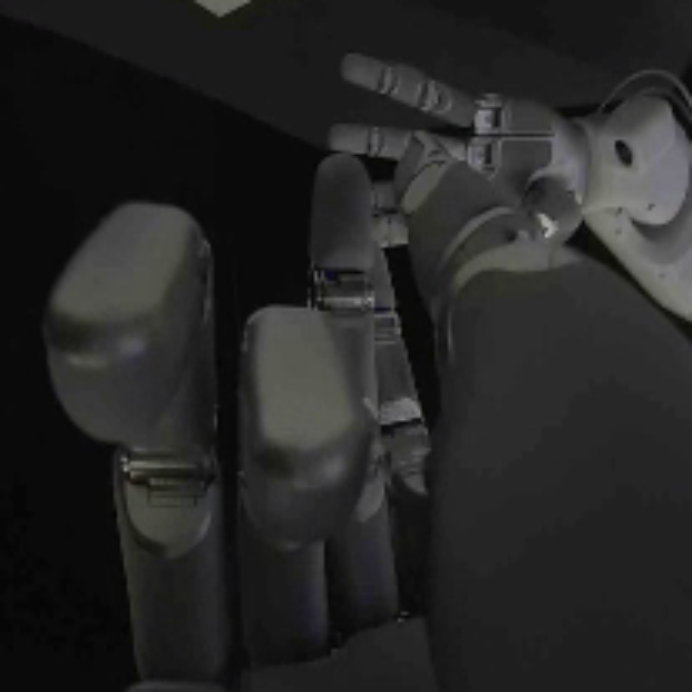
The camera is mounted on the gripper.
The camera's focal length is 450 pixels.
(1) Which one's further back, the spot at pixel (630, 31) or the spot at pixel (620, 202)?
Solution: spot at pixel (630, 31)
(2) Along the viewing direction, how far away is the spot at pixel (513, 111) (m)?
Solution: 0.311
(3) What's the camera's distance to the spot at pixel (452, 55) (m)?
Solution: 0.466
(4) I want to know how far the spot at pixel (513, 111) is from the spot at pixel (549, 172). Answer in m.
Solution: 0.048
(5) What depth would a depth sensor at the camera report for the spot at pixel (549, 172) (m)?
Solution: 0.316
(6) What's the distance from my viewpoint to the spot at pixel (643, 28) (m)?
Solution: 0.366
